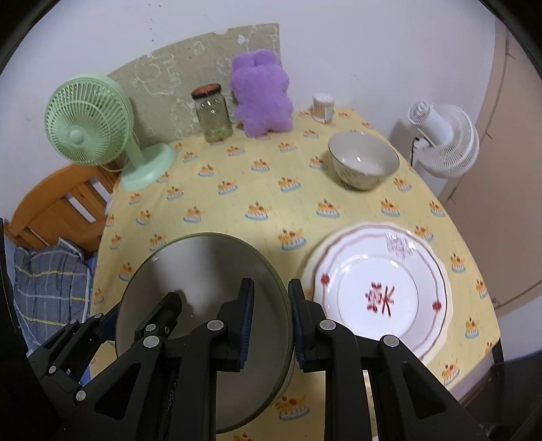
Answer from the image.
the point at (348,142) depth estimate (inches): 13.4
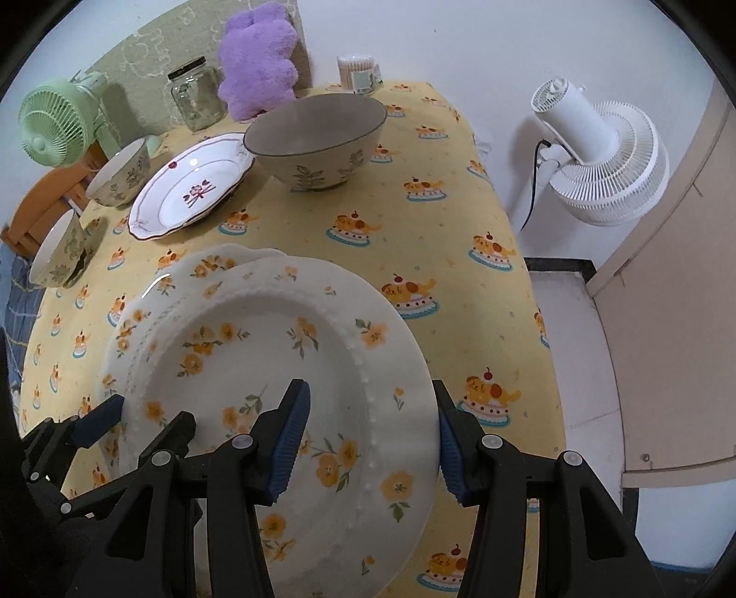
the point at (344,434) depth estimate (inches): 4.8
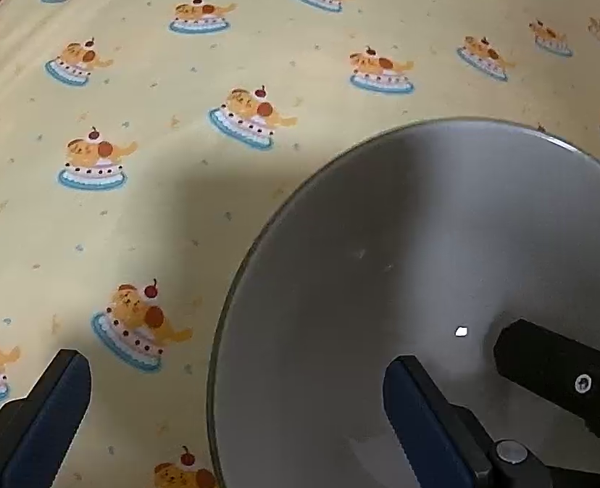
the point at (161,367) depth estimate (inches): 6.9
